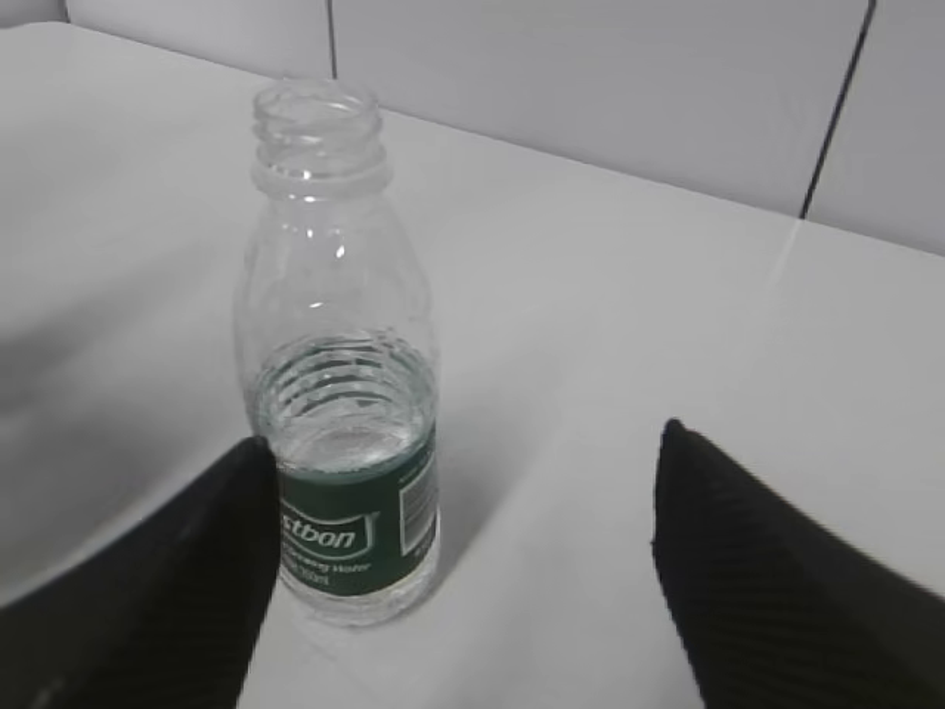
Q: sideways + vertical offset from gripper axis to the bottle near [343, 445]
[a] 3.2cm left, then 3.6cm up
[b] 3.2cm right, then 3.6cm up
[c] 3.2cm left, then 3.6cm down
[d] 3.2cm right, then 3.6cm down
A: c
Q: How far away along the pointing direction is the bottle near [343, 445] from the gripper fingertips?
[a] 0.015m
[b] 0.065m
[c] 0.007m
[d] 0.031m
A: b
